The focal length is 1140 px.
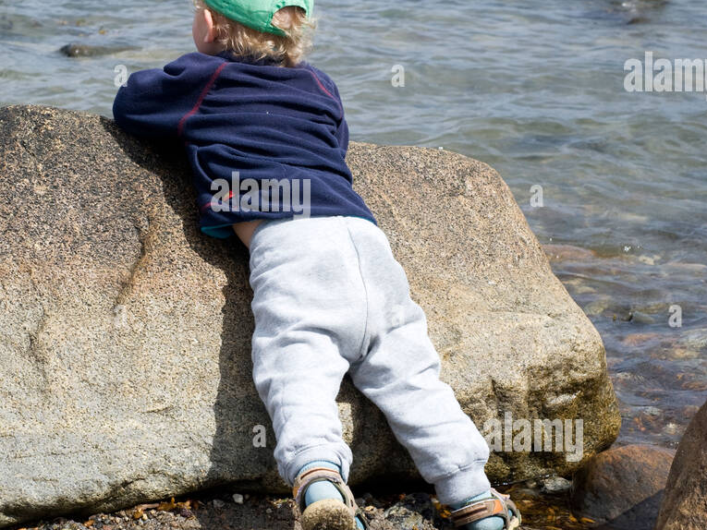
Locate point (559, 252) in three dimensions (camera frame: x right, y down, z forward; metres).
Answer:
(1.13, -0.07, 6.41)

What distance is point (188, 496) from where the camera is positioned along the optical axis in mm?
3549

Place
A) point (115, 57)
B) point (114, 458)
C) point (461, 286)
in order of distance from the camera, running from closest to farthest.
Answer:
1. point (114, 458)
2. point (461, 286)
3. point (115, 57)

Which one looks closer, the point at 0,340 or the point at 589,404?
the point at 0,340

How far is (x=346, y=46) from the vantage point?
10410mm

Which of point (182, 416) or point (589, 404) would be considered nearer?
point (182, 416)

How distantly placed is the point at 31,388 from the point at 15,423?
0.11 meters

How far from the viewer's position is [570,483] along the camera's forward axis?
4059 mm

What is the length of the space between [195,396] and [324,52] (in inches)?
281

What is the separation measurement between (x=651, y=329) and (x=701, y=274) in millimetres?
841

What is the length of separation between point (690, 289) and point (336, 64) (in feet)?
15.2

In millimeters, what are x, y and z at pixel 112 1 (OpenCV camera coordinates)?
(-2580, -2828, 11973)

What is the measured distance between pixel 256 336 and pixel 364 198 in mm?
882

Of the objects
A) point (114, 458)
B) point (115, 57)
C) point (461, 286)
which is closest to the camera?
point (114, 458)

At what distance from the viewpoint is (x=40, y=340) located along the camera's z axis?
3.41 m

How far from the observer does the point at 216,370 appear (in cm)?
352

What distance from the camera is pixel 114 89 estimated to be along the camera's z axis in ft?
29.3

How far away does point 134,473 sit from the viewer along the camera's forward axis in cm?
340

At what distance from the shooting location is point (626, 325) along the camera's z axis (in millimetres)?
5578

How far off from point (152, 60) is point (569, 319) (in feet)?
21.2

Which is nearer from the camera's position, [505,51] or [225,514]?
[225,514]

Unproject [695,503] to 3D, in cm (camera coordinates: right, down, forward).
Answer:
(89, 63, 309)

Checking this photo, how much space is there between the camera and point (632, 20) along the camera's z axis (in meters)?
12.0
